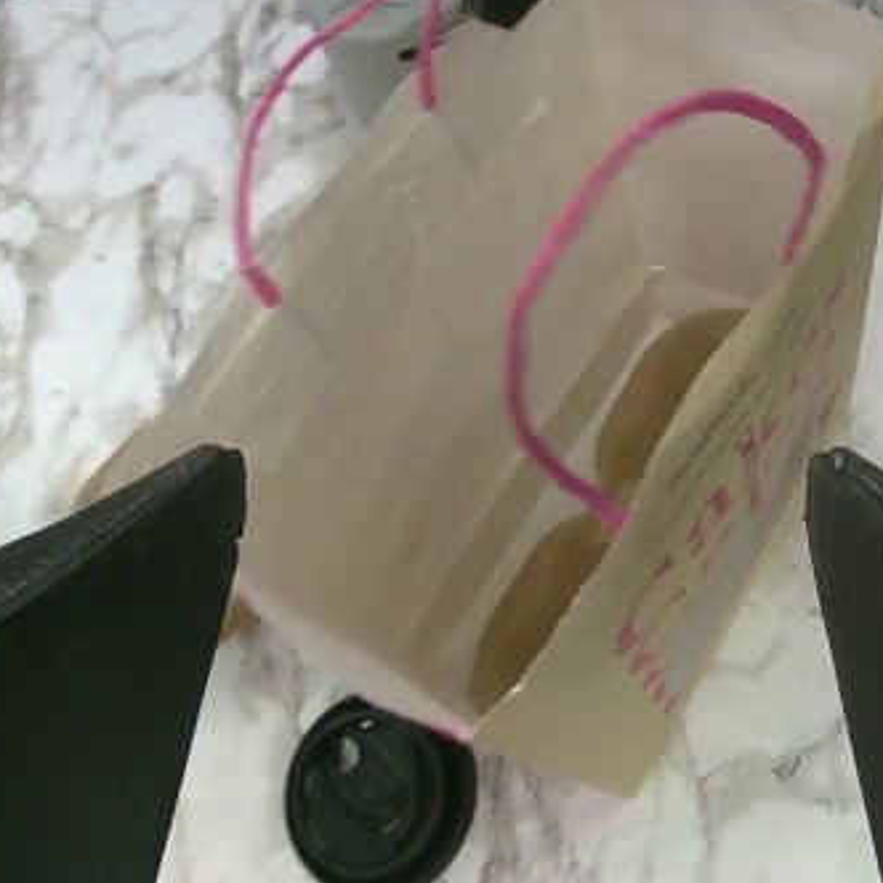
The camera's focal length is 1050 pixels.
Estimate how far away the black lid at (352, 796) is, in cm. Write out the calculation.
Real span: about 8.3 cm
Opposite edges: (291, 768), (457, 845)
Span in the image = sqrt((457 - 291)^2 + (845 - 768)^2) = 183 px
Distance = focal length * real span / span in the image = 1050 * 8.3 / 183 = 47.6 cm
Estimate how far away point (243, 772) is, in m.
0.492
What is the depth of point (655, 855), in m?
0.445
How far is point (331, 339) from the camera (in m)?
0.312
